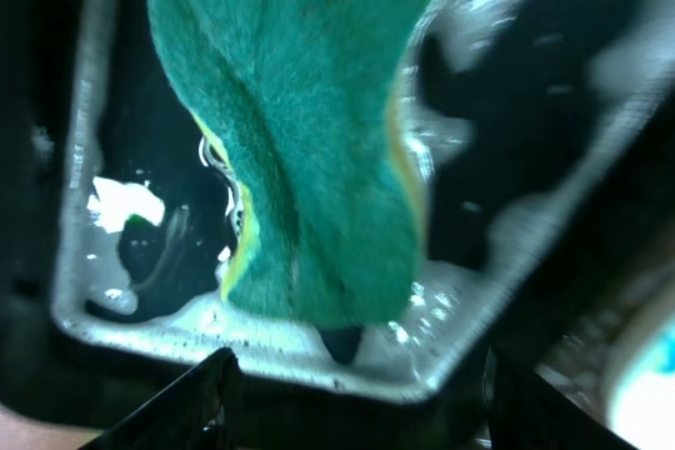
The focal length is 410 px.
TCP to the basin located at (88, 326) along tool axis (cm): 6
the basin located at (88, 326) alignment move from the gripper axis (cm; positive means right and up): (-11, -4)
